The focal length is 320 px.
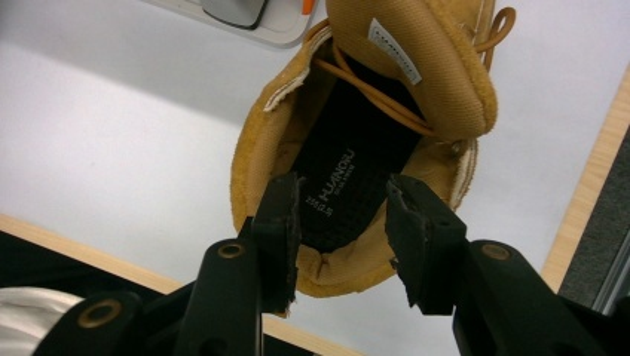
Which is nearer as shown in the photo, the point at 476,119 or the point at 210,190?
the point at 476,119

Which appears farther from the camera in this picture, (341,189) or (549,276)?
(549,276)

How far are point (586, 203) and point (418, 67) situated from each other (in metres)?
0.266

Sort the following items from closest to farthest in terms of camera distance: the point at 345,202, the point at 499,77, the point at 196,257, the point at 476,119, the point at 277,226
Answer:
the point at 277,226 < the point at 476,119 < the point at 345,202 < the point at 499,77 < the point at 196,257

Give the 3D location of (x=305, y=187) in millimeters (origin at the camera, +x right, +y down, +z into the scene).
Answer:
(-7, 7, 233)

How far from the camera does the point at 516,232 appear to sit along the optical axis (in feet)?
0.906

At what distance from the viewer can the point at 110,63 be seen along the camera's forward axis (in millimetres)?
291

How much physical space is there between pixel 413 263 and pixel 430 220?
12 mm

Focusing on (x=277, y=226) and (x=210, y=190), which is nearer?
(x=277, y=226)

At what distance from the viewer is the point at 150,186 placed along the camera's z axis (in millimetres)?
295

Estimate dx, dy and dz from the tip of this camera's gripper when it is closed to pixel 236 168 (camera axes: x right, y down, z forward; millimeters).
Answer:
(-43, -11, 31)

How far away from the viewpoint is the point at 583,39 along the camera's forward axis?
0.264m

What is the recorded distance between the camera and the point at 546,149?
0.888 feet

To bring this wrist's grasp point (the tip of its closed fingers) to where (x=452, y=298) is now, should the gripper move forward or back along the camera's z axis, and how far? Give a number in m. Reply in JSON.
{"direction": "back", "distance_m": 0.036}

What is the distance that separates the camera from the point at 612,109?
0.895 ft

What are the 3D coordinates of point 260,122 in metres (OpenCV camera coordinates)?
(-0.023, -0.024, 0.137)

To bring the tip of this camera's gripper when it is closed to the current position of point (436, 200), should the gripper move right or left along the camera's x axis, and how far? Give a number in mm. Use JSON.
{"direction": "right", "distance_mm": 23}

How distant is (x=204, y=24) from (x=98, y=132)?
0.456ft

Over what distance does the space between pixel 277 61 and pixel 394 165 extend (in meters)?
0.139

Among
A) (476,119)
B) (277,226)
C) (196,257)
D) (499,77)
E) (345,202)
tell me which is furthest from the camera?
(196,257)

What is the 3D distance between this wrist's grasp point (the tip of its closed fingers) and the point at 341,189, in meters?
0.119

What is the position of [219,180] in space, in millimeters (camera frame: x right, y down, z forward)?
(-86, 2, 291)

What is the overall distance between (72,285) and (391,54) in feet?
1.356

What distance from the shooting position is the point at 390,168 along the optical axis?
0.230 m

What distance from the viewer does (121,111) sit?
0.293 metres

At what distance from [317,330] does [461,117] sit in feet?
0.797

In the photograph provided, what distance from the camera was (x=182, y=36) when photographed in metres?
0.286
